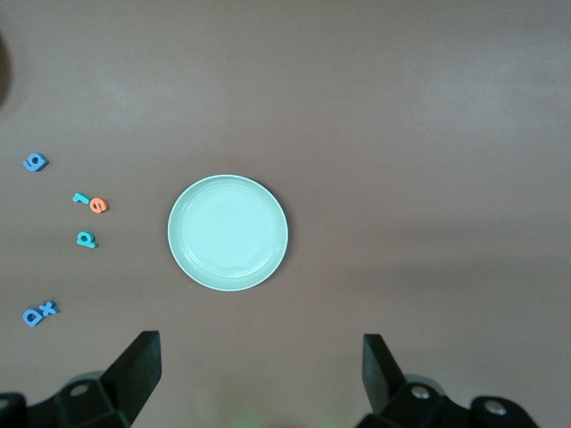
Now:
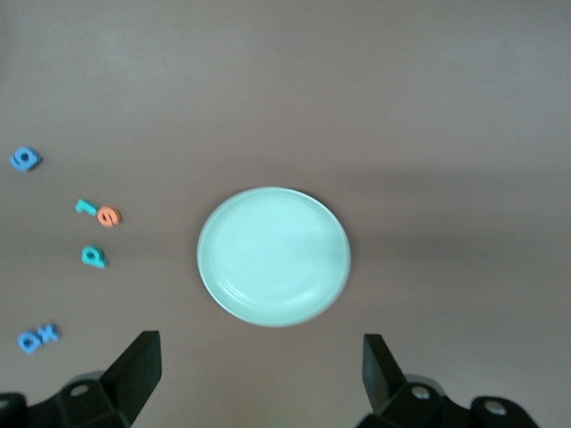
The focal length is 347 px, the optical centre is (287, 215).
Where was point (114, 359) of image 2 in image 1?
[103, 331]
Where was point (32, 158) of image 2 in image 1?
[41, 161]
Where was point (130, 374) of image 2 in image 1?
on the gripper
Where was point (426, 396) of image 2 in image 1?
on the gripper
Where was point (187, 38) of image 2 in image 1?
[157, 67]
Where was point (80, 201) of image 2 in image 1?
[77, 194]
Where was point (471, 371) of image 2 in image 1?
[405, 330]
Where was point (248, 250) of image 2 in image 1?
[209, 228]
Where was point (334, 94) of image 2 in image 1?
[267, 103]
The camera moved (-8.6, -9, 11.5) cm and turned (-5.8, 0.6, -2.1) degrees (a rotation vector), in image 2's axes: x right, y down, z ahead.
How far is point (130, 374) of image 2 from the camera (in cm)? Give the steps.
Match in image 1: it moves with the camera, so can't triangulate
Depth by eye ≈ 12.1 cm
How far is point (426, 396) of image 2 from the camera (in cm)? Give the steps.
Match in image 1: it moves with the camera, so can't triangulate
Depth by eye ≈ 10.1 cm
